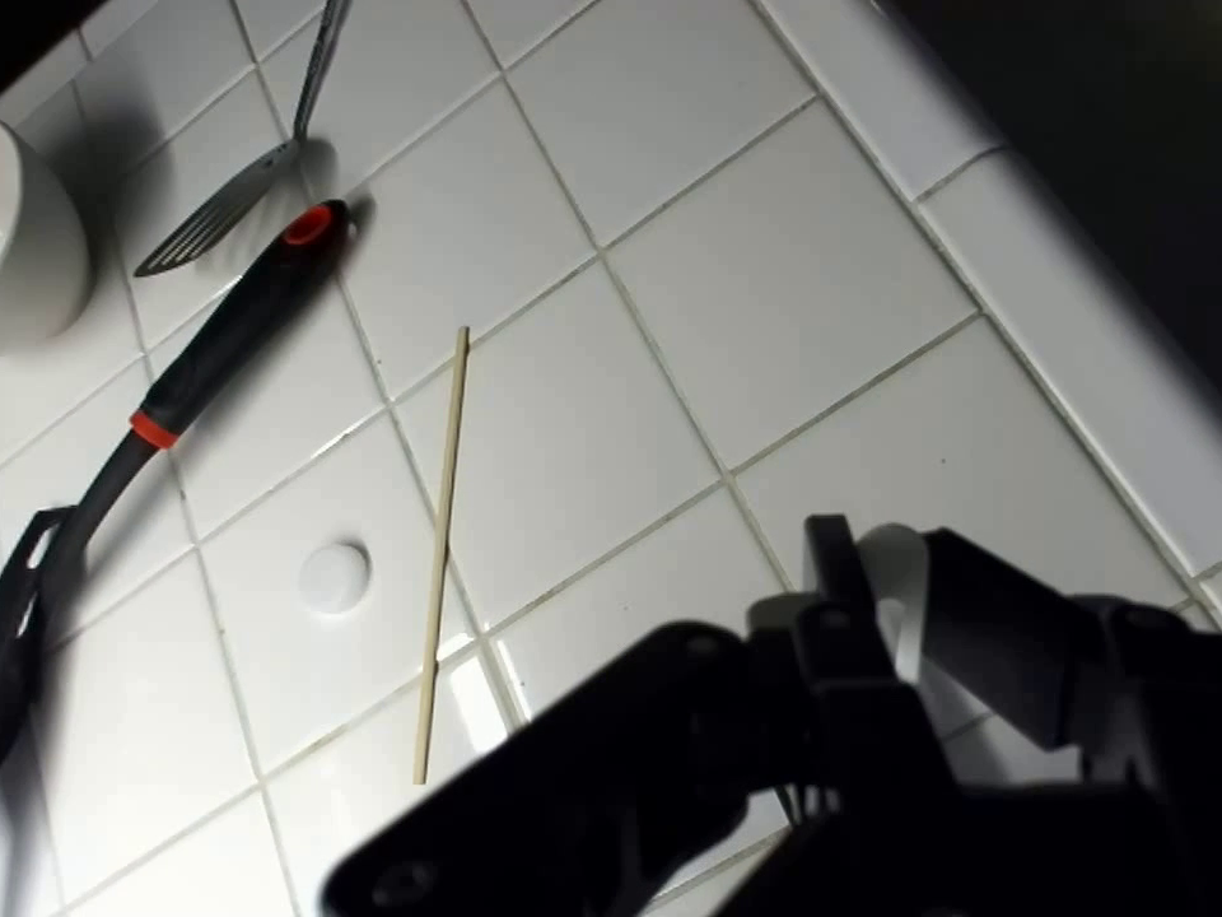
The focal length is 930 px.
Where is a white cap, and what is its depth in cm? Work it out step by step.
Position in the image: (335, 577)
Endpoints: (325, 546), (347, 611)
Size in the image = √((347 - 325)² + (611 - 546)²) = 69 px
True size ≈ 2.9 cm
Distance from the camera = focal length · true size / size in the image = 930 · 2.9 / 69 = 39.1 cm
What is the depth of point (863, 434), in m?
0.316
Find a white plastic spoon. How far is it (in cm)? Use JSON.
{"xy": [900, 555], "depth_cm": 14.9}
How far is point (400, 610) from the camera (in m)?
0.367
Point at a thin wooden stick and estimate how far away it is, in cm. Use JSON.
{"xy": [442, 548], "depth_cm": 36.6}
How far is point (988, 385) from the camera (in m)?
0.305
